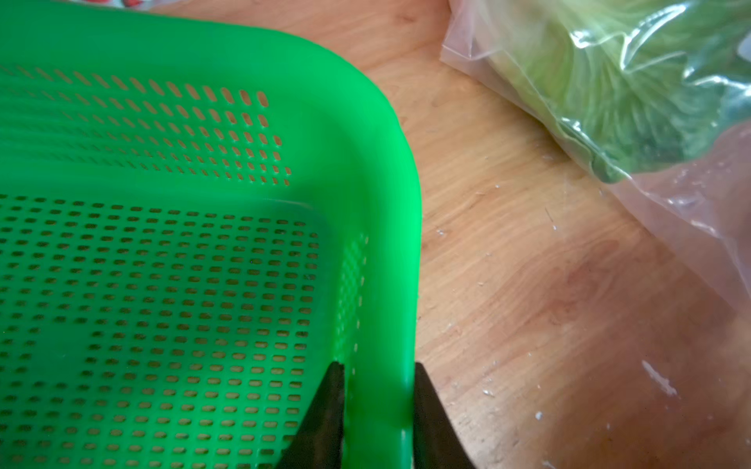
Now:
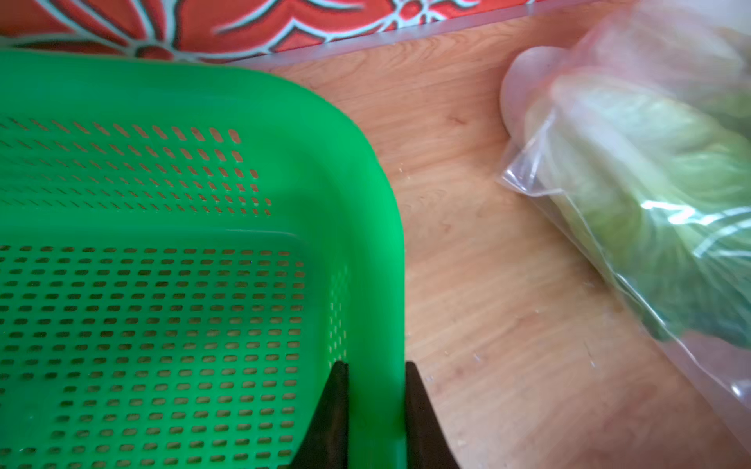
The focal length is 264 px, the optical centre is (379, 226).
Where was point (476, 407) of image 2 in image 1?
[442, 275]
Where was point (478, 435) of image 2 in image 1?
[446, 299]
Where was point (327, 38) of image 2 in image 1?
out of view
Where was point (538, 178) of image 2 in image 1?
[476, 41]
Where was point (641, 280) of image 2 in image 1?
[584, 121]
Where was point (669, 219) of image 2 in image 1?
[598, 41]
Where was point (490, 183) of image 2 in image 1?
[443, 75]
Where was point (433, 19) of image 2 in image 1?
out of view
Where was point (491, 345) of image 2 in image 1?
[453, 220]
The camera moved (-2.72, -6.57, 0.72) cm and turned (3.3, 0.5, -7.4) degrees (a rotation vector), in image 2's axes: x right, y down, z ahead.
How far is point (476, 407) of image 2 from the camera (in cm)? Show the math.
In image 1: (442, 275)
Lens distortion: small, but non-square pixels can throw off triangulation
Depth by eye ≈ 17.6 cm
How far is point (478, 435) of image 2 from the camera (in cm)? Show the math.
In image 1: (446, 299)
Lens distortion: small, but non-square pixels can throw off triangulation
Depth by eye ≈ 17.2 cm
